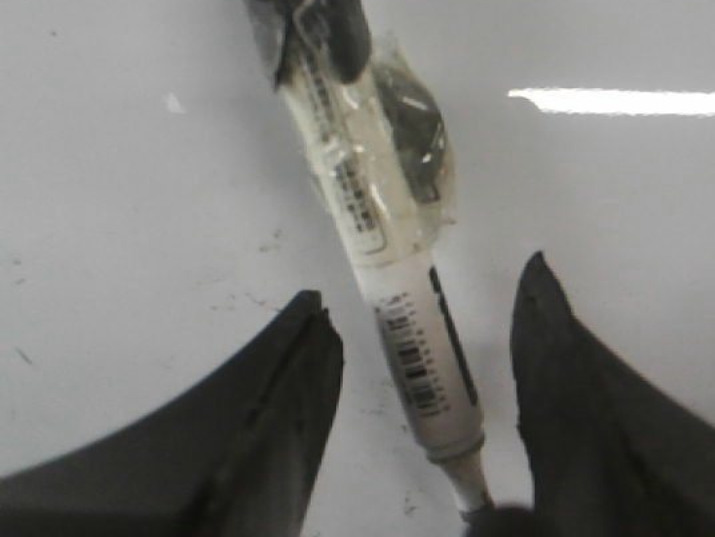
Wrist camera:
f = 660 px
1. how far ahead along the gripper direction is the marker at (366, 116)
0.014 m.
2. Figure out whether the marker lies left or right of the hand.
Left.
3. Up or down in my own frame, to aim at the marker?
Up.
